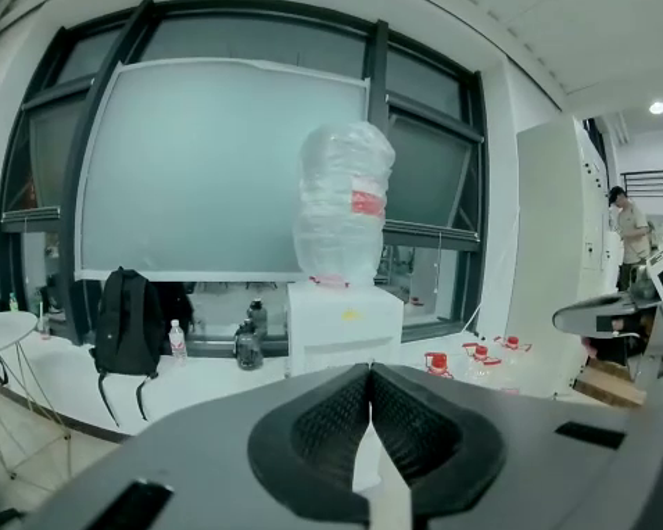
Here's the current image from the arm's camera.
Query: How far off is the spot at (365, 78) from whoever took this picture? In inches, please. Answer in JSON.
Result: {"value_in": 41.3}
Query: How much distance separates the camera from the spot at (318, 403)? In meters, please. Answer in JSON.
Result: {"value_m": 0.069}
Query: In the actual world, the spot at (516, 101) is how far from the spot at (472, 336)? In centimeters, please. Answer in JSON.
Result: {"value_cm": 179.4}
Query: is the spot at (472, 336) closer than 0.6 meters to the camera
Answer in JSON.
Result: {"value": false}
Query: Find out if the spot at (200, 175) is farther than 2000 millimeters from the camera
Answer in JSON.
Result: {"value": false}
